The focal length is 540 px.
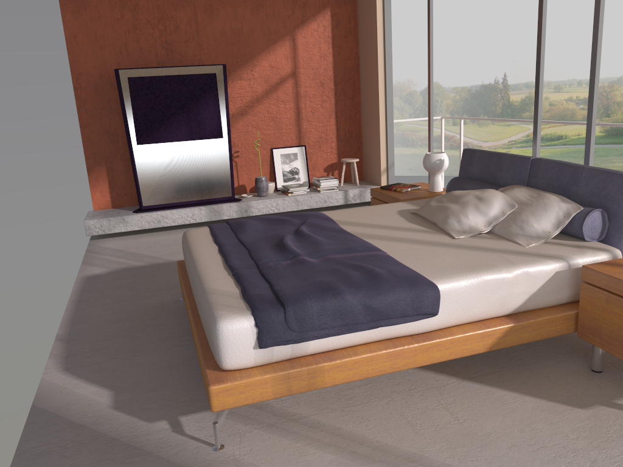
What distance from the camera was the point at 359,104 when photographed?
23.5 ft

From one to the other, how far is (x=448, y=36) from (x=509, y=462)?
72.5 feet

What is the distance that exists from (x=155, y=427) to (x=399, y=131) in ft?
72.7

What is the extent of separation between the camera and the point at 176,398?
2.77 metres

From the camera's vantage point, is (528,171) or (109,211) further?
(109,211)

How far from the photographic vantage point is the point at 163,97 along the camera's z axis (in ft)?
19.7

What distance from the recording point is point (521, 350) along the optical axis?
3047 millimetres

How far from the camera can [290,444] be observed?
7.72 ft

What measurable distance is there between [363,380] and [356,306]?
61 cm

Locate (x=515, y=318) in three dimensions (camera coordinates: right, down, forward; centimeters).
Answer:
(103, 43, 273)

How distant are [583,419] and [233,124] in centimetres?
530

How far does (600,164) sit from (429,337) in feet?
70.4

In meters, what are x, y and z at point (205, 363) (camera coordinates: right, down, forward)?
(-0.48, 0.60, 2.47)

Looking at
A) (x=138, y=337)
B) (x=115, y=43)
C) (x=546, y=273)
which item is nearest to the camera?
(x=546, y=273)

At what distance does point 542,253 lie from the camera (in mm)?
2898

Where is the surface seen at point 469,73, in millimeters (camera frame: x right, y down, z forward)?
(6420, -6494, 21857)

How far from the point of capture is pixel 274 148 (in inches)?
272

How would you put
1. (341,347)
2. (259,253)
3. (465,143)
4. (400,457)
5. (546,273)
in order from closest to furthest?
(400,457) → (341,347) → (546,273) → (259,253) → (465,143)

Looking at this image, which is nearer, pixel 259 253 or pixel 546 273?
pixel 546 273

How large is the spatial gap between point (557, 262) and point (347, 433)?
138 cm

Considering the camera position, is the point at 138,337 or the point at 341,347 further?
the point at 138,337

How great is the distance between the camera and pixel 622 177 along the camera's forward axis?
2996 mm

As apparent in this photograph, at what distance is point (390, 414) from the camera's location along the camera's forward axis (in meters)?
2.53
